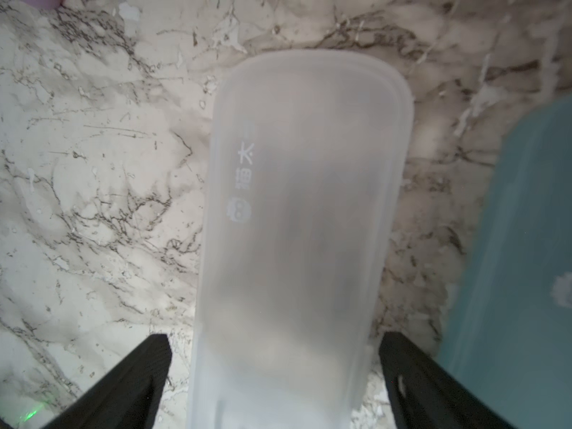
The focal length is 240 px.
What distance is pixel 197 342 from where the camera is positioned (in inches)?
5.15

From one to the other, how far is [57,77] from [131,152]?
0.070 m

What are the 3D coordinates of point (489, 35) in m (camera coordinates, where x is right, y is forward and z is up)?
(0.069, 0.087, 0.057)

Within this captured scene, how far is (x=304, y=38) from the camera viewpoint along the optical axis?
10.1 cm

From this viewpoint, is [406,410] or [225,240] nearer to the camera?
[406,410]

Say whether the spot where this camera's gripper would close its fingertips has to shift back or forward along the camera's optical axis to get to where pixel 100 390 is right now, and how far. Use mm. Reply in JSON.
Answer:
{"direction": "back", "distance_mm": 33}

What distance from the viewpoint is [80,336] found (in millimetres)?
155

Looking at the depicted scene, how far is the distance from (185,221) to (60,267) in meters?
0.109

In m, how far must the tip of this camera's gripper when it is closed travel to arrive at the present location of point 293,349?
0.026

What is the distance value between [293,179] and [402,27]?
6.6 centimetres

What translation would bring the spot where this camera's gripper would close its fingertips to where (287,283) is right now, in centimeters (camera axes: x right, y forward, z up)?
(0.7, 1.9, 2.0)

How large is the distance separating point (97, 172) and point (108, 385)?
0.117 m

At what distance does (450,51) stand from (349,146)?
44mm

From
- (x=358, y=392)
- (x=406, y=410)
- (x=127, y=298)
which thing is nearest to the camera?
(x=406, y=410)

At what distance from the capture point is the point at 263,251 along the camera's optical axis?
115 millimetres

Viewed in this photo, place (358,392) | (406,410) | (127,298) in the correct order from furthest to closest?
(127,298) → (358,392) → (406,410)

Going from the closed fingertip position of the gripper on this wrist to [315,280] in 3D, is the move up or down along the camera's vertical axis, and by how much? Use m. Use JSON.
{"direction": "up", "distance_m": 0.022}

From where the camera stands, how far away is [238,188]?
0.376 ft

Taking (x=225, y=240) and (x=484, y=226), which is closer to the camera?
(x=484, y=226)

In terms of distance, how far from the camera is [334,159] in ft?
0.337

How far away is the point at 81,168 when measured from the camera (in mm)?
138

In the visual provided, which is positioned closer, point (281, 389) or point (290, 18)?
point (290, 18)

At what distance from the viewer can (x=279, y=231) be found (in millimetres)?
112

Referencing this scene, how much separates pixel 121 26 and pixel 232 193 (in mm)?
104

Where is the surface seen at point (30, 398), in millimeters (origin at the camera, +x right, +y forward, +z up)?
(-207, 179, -138)

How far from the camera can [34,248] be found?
0.515ft

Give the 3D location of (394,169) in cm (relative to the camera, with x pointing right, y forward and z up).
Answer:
(4.2, 9.8, 1.7)
